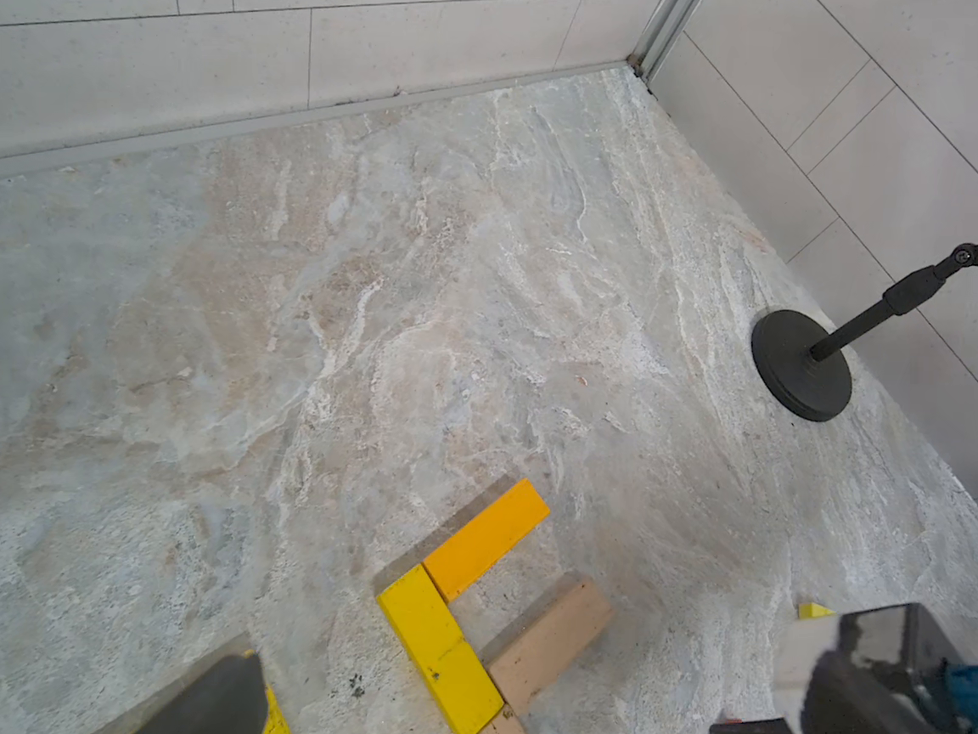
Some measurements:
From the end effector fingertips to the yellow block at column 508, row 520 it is 28.8 cm.
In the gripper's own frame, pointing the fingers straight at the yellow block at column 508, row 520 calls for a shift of 1.6 cm to the left and 17.7 cm down.
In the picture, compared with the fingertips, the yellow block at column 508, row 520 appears higher.
